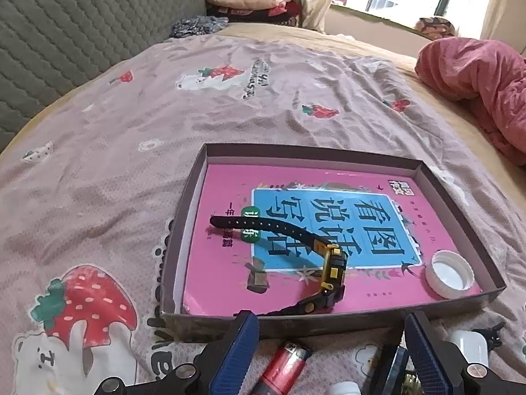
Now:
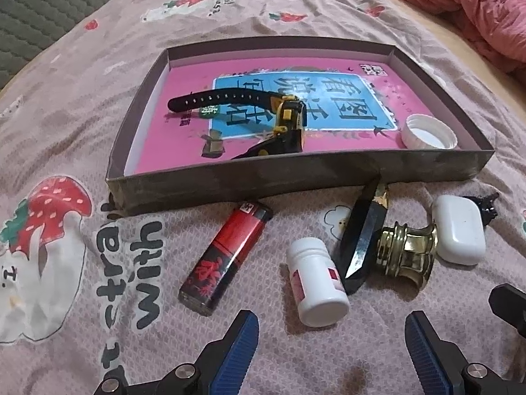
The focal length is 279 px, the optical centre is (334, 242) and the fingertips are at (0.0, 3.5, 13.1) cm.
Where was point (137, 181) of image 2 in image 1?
[193, 319]
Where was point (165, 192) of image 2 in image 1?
[217, 330]
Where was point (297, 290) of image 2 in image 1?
out of view
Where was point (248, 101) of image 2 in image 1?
[290, 234]
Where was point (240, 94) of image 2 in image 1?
[283, 226]
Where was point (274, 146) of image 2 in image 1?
[320, 300]
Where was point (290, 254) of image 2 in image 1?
out of view
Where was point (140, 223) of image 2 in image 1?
[193, 352]
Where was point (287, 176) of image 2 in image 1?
[328, 325]
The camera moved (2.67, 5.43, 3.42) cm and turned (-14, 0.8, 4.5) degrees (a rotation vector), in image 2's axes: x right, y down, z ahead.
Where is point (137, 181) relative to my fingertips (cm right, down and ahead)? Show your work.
In image 1: (193, 319)
Lens distortion: too large to triangulate
Estimated depth ≈ 13.5 cm
Right of the camera ≈ -11.9 cm
Down from the camera ≈ -3.7 cm
Offset = (right, down, depth) − fingertips = (-11.9, -3.7, 13.5) − (0.0, 3.5, 13.1) = (-11.9, -7.2, 0.4) cm
Between the fingers? no
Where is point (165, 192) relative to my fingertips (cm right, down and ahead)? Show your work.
In image 1: (217, 330)
Lens distortion: too large to triangulate
Estimated depth ≈ 15.1 cm
Right of the camera ≈ -10.7 cm
Down from the camera ≈ -3.1 cm
Offset = (right, down, depth) − fingertips = (-10.7, -3.1, 15.1) − (0.0, 3.5, 13.1) = (-10.7, -6.6, 2.0) cm
Between the fingers? no
